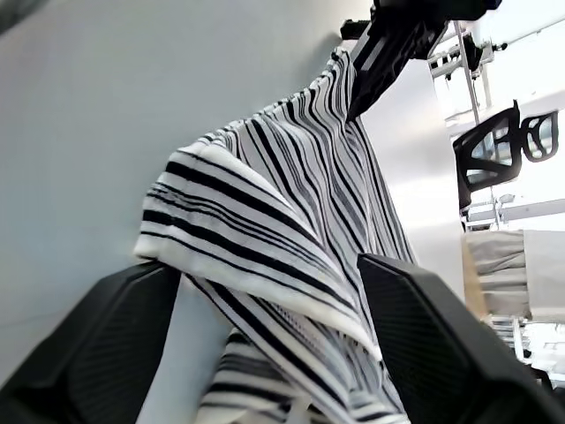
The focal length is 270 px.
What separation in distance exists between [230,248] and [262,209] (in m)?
0.021

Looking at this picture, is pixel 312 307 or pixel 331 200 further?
pixel 331 200

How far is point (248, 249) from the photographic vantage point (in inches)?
4.23

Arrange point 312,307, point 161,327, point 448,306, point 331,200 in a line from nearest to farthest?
point 448,306, point 161,327, point 312,307, point 331,200

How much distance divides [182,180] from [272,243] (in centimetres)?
4.3

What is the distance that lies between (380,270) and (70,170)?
104mm

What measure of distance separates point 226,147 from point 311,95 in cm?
9.6

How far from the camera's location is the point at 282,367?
0.113 m

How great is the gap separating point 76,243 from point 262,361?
0.082 m

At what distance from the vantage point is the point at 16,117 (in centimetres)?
7.8

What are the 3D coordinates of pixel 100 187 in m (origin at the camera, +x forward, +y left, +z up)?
(0.091, 0.061, 0.014)

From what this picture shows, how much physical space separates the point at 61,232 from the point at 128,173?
0.093 ft

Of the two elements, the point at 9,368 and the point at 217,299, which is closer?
the point at 9,368

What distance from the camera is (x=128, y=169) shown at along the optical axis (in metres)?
0.097

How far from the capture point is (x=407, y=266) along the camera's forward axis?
3.03 inches

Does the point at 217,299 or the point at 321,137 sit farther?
the point at 321,137

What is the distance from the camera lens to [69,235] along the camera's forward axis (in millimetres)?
83

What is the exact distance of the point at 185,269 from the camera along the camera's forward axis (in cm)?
9.6

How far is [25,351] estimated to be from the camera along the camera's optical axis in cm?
7.2

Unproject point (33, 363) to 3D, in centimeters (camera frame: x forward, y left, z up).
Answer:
(5.0, 4.7, -2.5)

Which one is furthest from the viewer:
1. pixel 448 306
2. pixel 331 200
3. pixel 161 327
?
pixel 331 200

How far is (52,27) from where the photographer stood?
87 mm

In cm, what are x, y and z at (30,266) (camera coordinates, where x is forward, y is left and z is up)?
(7.6, 7.1, -1.0)
